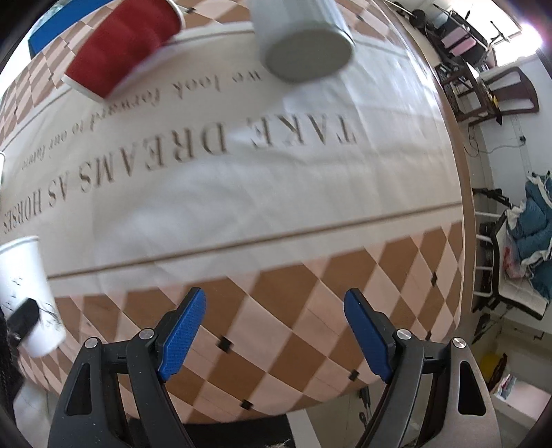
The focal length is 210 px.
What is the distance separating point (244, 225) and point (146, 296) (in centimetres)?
10.5

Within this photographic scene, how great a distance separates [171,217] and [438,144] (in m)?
0.306

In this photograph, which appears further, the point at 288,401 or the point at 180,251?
the point at 288,401

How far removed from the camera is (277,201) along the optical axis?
6.48 inches

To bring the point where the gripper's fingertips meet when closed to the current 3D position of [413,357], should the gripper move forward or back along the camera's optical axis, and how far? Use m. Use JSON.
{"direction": "back", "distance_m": 0.073}

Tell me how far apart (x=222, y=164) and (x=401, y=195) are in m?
0.169

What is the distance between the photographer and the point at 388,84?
0.177 meters

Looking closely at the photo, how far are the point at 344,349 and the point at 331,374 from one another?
32 millimetres

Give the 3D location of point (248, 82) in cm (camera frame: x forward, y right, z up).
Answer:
(15.5, -2.3, 13.7)

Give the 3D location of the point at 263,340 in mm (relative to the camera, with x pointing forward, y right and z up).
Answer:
(168, -10, -92)

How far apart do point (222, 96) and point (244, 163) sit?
0.068 metres

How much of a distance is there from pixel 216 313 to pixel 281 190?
0.112 meters

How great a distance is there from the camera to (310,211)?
16.9 centimetres

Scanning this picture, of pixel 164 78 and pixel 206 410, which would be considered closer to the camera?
pixel 164 78

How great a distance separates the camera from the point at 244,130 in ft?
0.517

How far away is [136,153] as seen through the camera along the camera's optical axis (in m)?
0.145

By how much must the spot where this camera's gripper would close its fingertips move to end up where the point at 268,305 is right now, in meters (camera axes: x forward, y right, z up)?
(0.038, -0.006, -0.022)

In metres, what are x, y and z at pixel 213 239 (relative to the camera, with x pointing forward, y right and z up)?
(0.159, -0.047, -0.004)

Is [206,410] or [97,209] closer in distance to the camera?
[97,209]

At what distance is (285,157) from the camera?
16.4 cm

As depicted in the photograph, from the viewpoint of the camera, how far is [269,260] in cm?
16.6

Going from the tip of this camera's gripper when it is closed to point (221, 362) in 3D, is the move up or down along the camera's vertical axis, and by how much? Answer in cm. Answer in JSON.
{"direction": "down", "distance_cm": 8.0}

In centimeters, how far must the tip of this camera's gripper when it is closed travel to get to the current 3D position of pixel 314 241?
6.1

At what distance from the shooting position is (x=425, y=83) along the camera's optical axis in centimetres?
18.8

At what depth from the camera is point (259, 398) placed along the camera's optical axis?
0.171m
